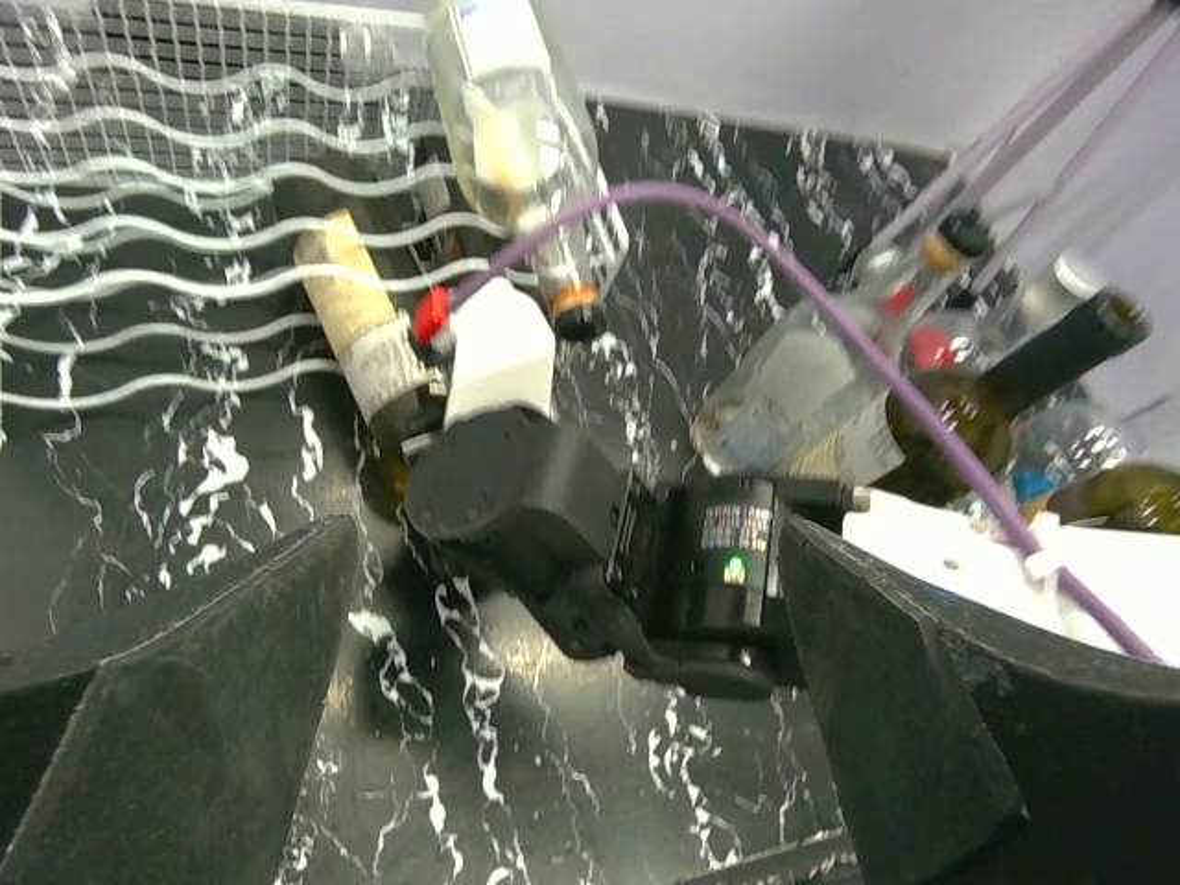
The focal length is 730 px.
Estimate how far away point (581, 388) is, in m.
0.57
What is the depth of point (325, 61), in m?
0.62
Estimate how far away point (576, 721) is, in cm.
45.0
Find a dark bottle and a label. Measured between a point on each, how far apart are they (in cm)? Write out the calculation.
Dark bottle: at (887, 450), depth: about 40.5 cm
Label: at (498, 32), depth: about 43.1 cm
Difference across the image: about 33.6 cm
Depth difference = 43.1 - 40.5 = 2.6 cm
Total distance = sqrt(difference across the image^2 + depth difference^2) = sqrt(33.6^2 + 2.6^2) = 33.7 cm
